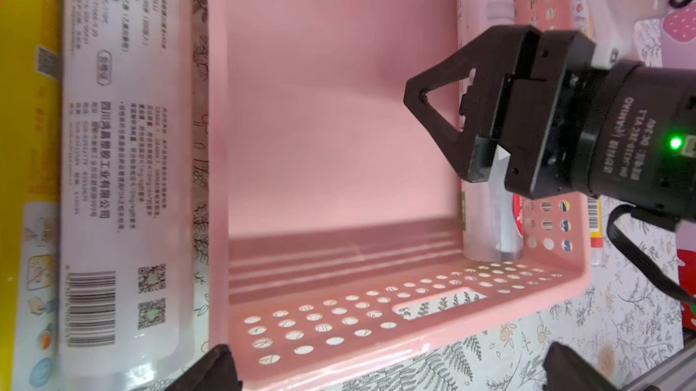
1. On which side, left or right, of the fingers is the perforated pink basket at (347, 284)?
Left.
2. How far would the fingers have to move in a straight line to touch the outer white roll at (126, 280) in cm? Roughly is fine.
12 centimeters.
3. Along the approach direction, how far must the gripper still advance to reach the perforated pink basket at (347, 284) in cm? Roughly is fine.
11 centimeters.
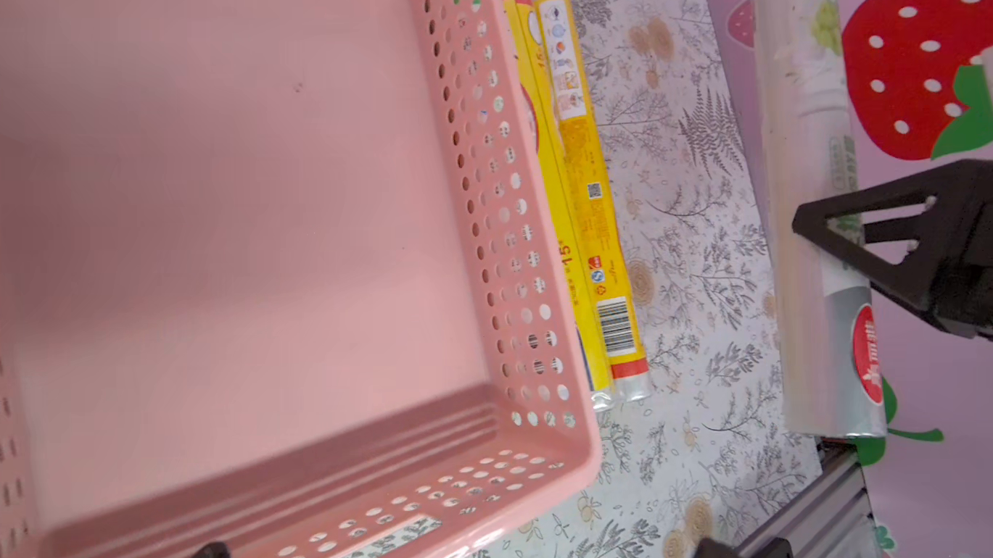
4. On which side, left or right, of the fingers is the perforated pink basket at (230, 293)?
Left.
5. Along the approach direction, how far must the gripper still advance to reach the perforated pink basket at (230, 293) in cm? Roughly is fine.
16 centimeters.
